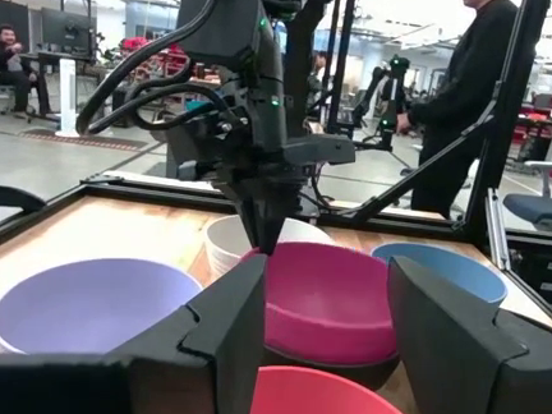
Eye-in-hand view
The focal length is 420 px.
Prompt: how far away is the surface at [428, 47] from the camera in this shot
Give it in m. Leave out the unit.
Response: 4.150

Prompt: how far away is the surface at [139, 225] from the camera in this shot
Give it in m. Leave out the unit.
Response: 0.668

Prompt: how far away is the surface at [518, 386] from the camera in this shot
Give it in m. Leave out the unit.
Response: 0.051

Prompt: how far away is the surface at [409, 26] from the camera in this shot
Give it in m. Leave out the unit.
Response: 4.104

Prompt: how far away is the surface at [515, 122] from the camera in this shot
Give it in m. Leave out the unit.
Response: 0.703

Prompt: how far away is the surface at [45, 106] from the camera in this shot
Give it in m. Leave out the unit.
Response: 4.703

